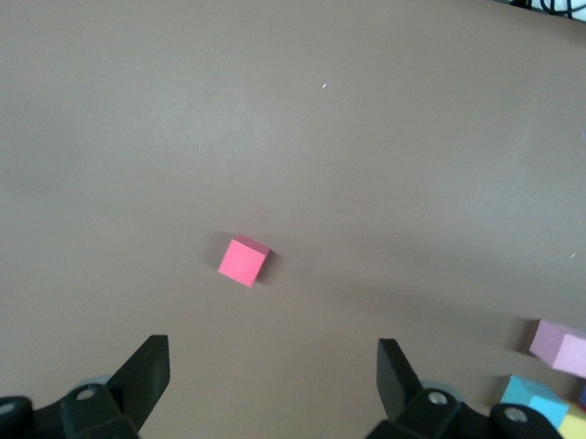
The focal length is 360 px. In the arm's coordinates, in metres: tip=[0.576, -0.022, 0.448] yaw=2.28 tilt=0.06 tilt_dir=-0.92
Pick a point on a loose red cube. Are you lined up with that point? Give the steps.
Loose red cube: pixel (243, 260)
Spot straight below the gripper: (305, 236)
Offset right in the picture ≈ -0.098 m
Offset up in the picture ≈ -0.030 m
Picture right, in the arm's axes = (cos(yaw), sin(yaw)) = (cos(2.28), sin(2.28)) = (-0.651, 0.759)
Picture up, in the arm's axes = (-sin(yaw), cos(yaw)) = (-0.759, -0.651)
Move = offset right · picture right + offset up · picture up = -0.098 · (-0.651, 0.759) + (-0.030) · (-0.759, -0.651) = (0.087, -0.055) m
Target = tip + move = (0.576, -0.022) + (0.087, -0.055) = (0.663, -0.077) m
Length of the move = √(0.087² + (-0.055)²) = 0.103 m
Lined up (within 0.02 m)? 0.103 ≥ 0.02, so no
